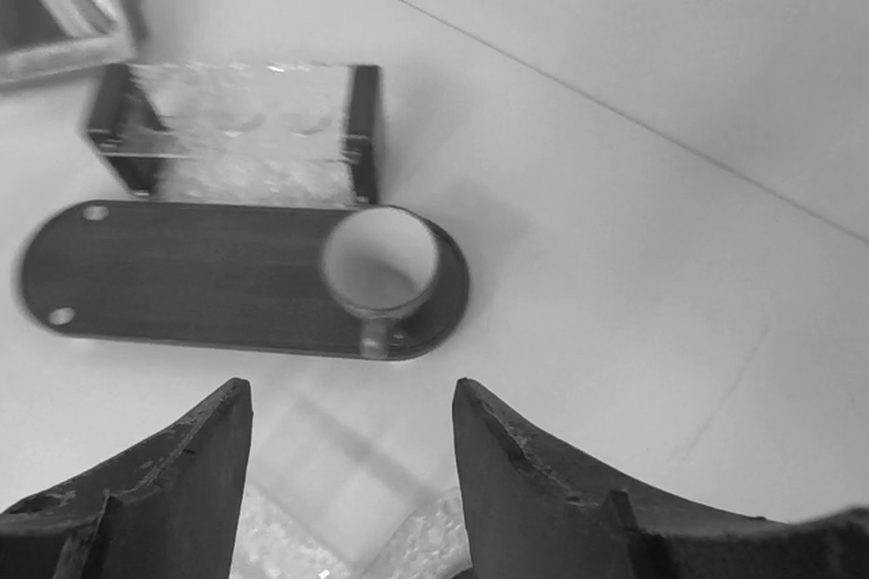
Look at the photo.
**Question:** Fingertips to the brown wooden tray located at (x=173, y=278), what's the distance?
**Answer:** about 0.267 m

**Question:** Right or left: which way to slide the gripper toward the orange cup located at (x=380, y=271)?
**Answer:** right

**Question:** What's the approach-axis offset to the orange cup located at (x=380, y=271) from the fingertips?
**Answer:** about 0.140 m

